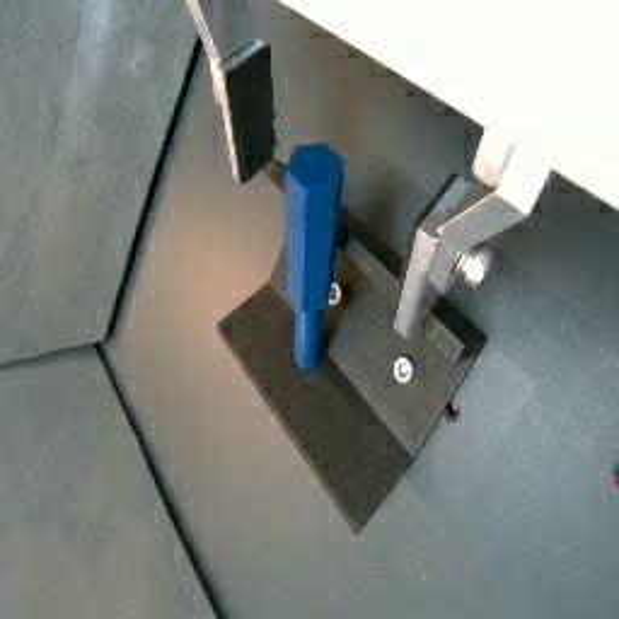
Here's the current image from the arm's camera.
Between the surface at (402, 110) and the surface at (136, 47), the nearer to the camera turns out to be the surface at (402, 110).
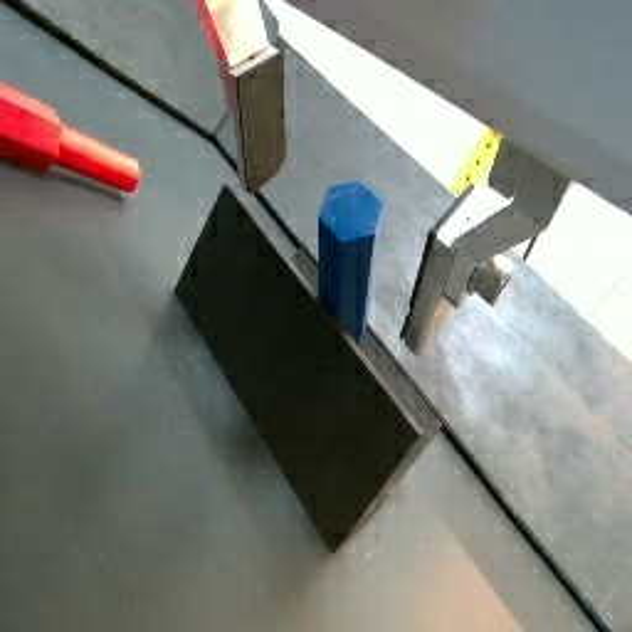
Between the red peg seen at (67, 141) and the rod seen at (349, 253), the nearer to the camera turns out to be the rod.
